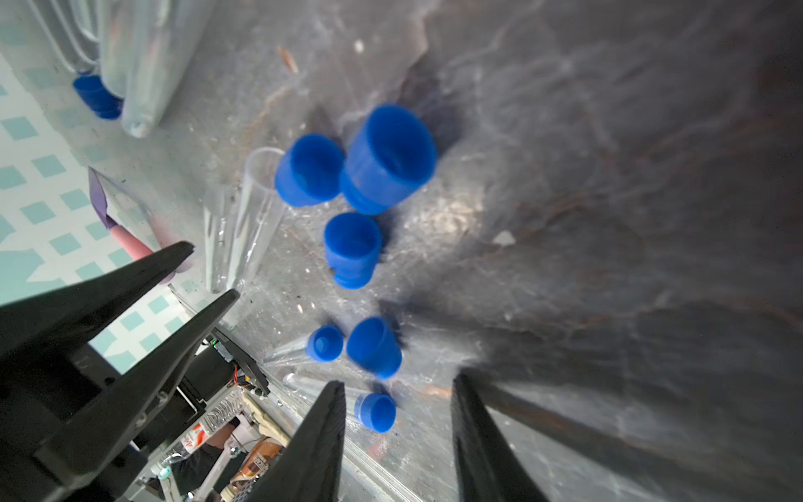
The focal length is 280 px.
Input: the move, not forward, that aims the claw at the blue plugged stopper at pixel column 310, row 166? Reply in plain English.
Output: Approximately 0.8 inches to the left and 2.9 inches up.
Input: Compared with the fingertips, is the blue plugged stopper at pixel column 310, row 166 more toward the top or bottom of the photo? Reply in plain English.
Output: The blue plugged stopper at pixel column 310, row 166 is nearer the top of the photo than the fingertips.
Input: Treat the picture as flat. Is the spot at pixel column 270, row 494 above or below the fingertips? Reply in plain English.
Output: The spot at pixel column 270, row 494 appears below the fingertips in the picture.
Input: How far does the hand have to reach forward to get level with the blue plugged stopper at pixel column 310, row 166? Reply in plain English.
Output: 0.3 inches more.
